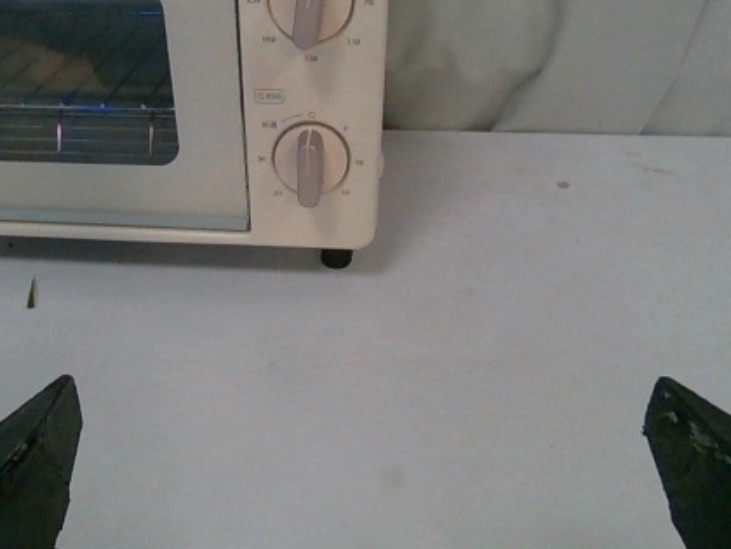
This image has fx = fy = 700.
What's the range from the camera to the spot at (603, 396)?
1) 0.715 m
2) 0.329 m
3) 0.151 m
2
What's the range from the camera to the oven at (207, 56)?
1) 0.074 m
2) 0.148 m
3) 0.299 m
3
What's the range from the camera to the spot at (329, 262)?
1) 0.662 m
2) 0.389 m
2
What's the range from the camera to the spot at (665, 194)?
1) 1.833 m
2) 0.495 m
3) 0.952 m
2
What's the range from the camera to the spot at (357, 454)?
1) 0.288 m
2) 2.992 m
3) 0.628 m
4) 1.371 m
1
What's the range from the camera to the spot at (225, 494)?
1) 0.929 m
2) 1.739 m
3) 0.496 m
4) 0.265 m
4
